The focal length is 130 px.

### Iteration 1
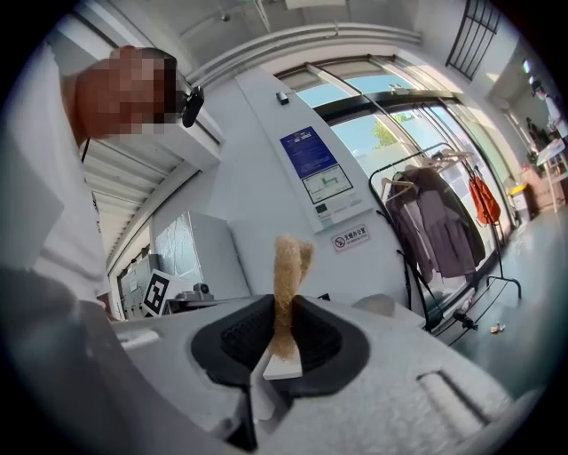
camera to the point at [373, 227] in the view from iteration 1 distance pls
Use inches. 31.5 inches
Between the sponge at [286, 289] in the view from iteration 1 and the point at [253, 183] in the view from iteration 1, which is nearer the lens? the sponge at [286, 289] in the view from iteration 1

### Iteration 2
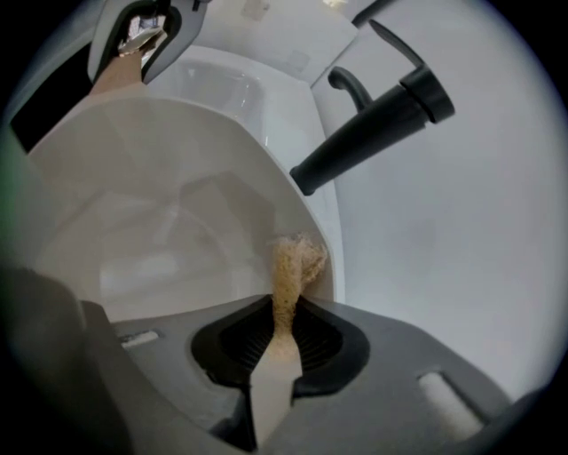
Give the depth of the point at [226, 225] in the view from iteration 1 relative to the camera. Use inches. 39.9 inches
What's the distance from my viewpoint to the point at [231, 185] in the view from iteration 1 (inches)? 45.1 inches
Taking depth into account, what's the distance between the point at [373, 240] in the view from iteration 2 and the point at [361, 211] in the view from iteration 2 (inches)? 1.8 inches
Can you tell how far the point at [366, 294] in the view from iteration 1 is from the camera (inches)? 29.1 inches
